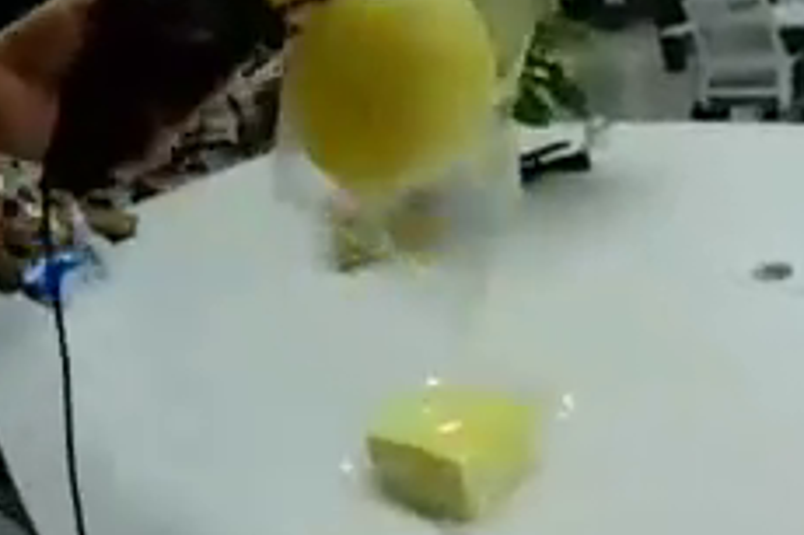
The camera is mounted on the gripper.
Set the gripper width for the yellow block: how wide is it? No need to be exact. About 108mm.
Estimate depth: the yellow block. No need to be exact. About 412mm.
